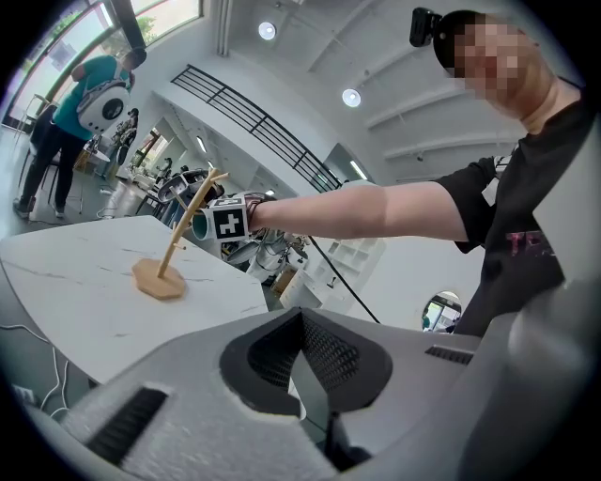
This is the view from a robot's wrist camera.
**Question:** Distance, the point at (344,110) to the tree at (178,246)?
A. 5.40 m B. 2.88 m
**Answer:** A

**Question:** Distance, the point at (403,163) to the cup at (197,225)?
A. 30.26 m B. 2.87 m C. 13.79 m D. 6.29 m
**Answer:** D

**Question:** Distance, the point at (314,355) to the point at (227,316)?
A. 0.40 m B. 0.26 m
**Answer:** A

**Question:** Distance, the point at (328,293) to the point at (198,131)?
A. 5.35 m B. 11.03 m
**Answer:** A

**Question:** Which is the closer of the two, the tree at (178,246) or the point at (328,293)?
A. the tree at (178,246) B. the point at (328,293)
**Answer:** A

